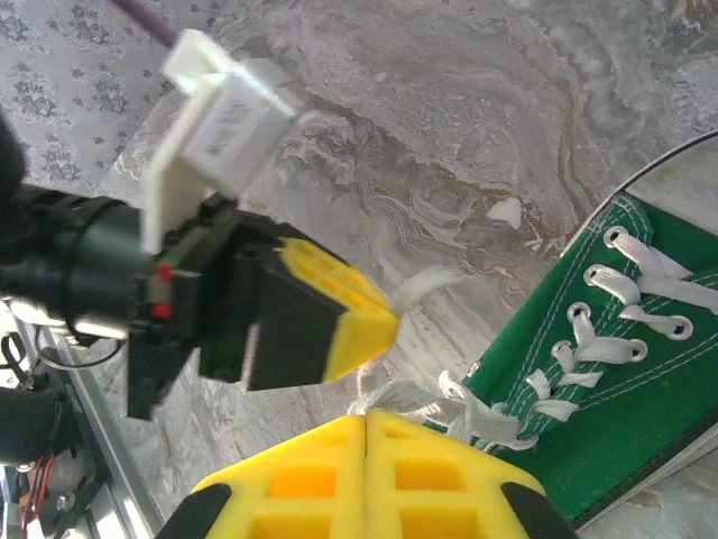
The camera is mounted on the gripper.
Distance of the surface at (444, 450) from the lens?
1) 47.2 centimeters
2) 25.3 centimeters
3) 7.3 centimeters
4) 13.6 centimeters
3) 7.3 centimeters
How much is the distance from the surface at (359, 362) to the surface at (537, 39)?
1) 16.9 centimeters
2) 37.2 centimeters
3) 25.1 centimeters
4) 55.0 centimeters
3) 25.1 centimeters
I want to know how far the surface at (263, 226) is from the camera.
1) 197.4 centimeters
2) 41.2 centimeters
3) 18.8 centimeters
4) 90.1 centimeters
3) 18.8 centimeters
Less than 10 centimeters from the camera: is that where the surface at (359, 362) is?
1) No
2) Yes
1) No
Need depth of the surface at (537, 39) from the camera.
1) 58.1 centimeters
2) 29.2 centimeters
2) 29.2 centimeters
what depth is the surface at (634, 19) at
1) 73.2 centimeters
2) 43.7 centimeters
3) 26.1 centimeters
3) 26.1 centimeters
